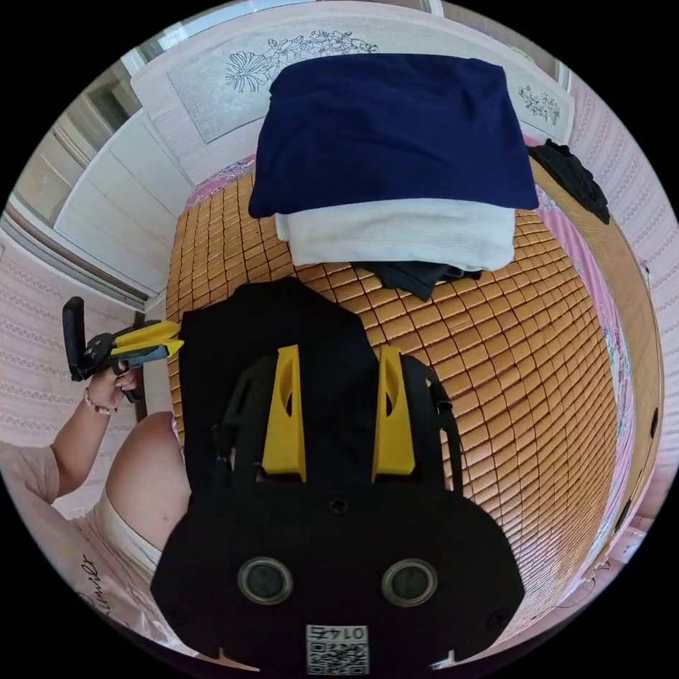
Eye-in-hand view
[INFO] depth to the spot at pixel (286, 322) (inches): 9.9
[INFO] dist the spot at pixel (242, 347) to the spot at pixel (480, 429) (inches): 12.7
[INFO] sensor-to-spot at pixel (350, 342) distance (inches): 9.3
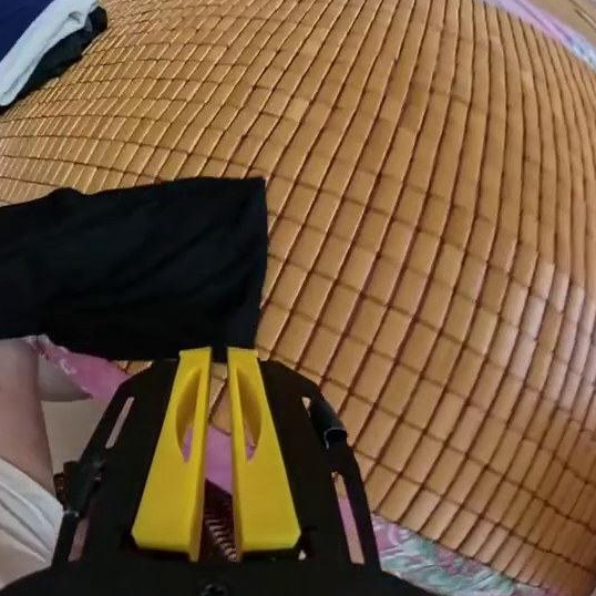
[INFO] depth to the spot at pixel (317, 271) (inches): 11.2
[INFO] dist the spot at pixel (454, 433) to the spot at pixel (95, 383) (inches): 14.4
[INFO] sensor-to-spot at pixel (135, 249) distance (inches): 11.3
